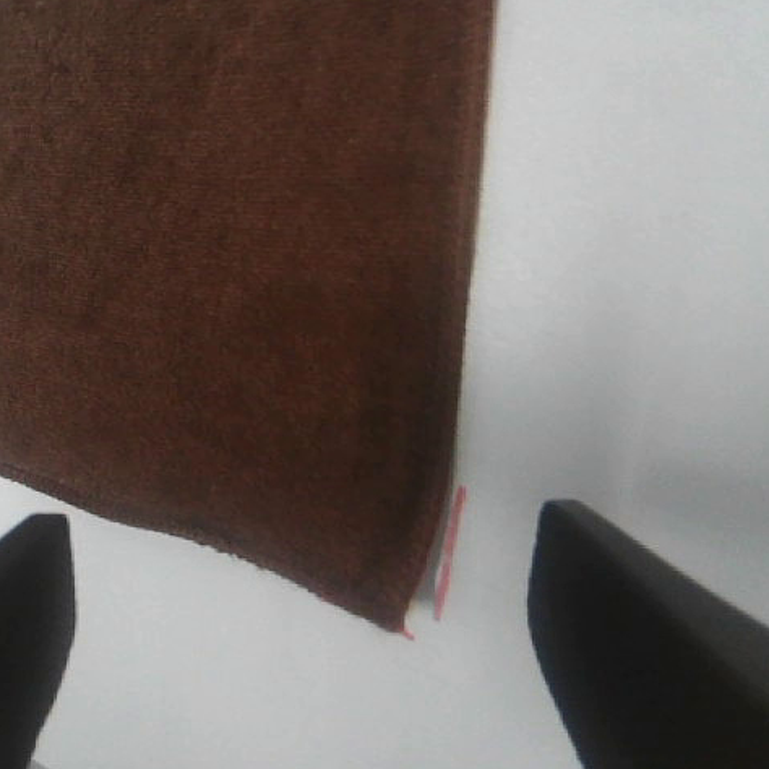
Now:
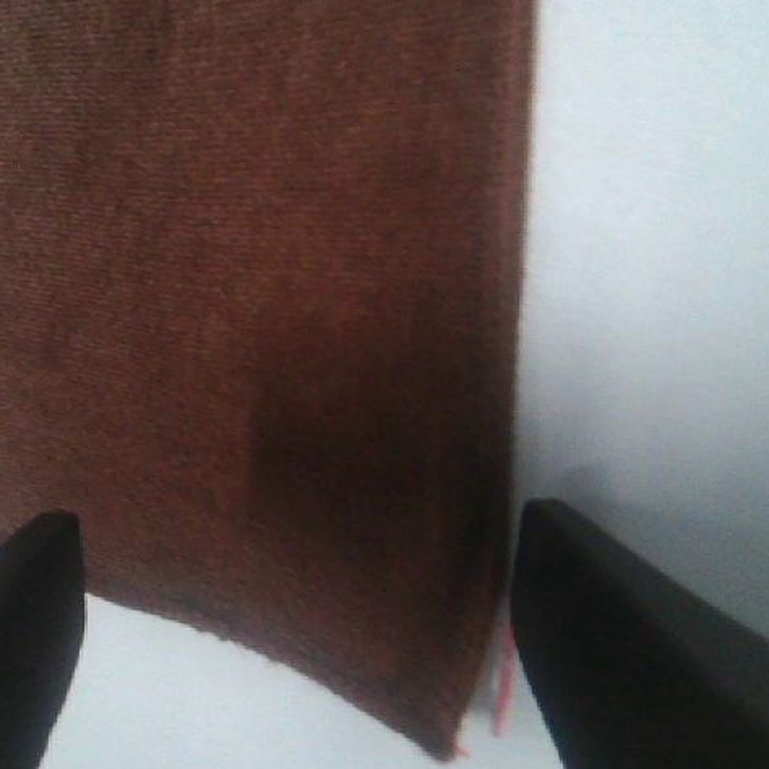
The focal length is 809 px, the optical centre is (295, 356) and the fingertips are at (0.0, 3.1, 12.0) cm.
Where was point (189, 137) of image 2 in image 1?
[221, 143]
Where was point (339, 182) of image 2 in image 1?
[339, 180]
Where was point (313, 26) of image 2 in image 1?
[325, 62]
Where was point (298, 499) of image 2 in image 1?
[289, 433]
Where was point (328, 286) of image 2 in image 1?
[325, 261]
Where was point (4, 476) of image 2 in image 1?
[35, 424]
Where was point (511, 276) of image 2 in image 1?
[465, 253]
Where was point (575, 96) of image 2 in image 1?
[516, 120]
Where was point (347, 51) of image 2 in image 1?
[351, 81]
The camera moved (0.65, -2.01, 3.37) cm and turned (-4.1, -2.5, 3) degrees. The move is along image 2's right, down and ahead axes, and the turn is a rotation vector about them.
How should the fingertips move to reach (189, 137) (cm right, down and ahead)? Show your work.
Match in image 1: (221, 143)
Lens distortion: small
Corrected for the turn = (221, 143) rotated by (4.1, 2.5, -3) degrees = (242, 84)
Parallax in x = 242 - 189 = 53 px
Pixels from centre = 242 - 295 = -53 px
Depth = (focal length * move right - pixels from centre * move ahead) / parallax = (809 * 0.65 - (-53) * 3.37) / 53 = (525.85 - (-178.61)) / 53 = 704.46 / 53 = 13.3 cm
Right of the camera = (x - centre x) * depth / focal length = (189 - 295) * 13.3 / 809 = -1.7 cm
Down from the camera = (y - centre y) * depth / focal length = (137 - 356) * 13.3 / 809 = -3.6 cm
From the fingertips = (right, down, depth) - fingertips = (-1.7, -3.6, 13.3) - (0.0, 3.1, 12.0) = (-1.7, -6.7, 1.3) cm
Between the fingers? no
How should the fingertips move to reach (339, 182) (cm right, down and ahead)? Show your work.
Match in image 1: (339, 180)
Lens distortion: small
Corrected for the turn = (339, 180) rotated by (4.1, 2.5, -3) degrees = (365, 115)
Parallax in y = 115 - 182 = -67 px
Pixels from centre = 115 - 356 = -241 px
Depth = (focal length * move down - pixels from centre * move ahead) / parallax = (809 * (-2.01) - (-241) * 3.37) / (-67) = (-1626.09 - (-812.17)) / (-67) = -813.92 / (-67) = 12.1 cm
Right of the camera = (x - centre x) * depth / focal length = (339 - 295) * 12.1 / 809 = 0.7 cm
Down from the camera = (y - centre y) * depth / focal length = (182 - 356) * 12.1 / 809 = -2.6 cm
From the fingertips = (right, down, depth) - fingertips = (0.7, -2.6, 12.1) - (0.0, 3.1, 12.0) = (0.7, -5.7, 0.1) cm
Between the fingers? no
